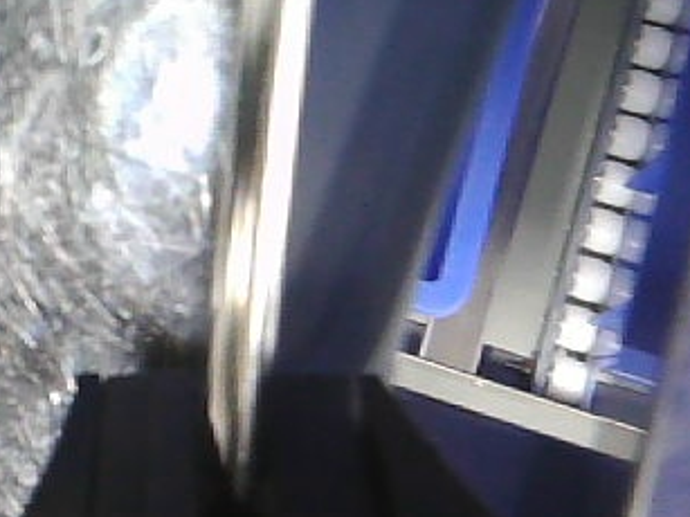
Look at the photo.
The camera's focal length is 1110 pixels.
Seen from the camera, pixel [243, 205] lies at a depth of 14 centimetres.
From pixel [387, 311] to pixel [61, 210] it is 4 centimetres.
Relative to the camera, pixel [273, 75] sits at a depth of 14 centimetres.
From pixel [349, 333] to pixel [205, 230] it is 2 centimetres.
